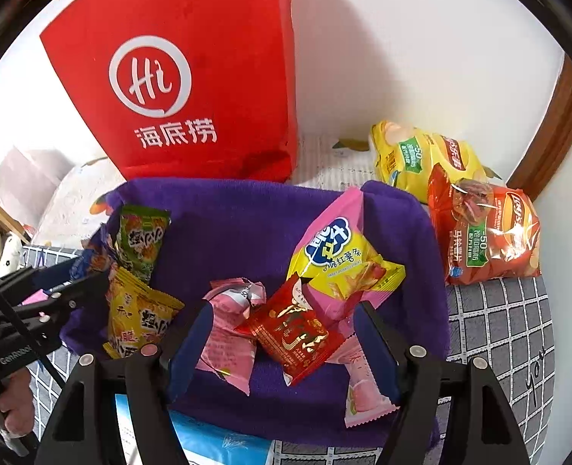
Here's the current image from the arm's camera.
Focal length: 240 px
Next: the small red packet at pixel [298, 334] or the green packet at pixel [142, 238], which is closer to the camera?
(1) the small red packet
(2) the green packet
1
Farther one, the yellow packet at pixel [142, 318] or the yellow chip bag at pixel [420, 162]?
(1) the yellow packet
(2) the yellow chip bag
2
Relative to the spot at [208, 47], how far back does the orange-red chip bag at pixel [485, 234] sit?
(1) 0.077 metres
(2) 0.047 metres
2
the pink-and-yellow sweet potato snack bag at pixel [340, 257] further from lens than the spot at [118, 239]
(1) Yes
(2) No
2
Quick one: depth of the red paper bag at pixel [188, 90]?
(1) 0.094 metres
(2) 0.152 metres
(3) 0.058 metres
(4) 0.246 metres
2
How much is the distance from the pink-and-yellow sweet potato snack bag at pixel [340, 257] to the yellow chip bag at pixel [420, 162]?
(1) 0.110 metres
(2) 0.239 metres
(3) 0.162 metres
3
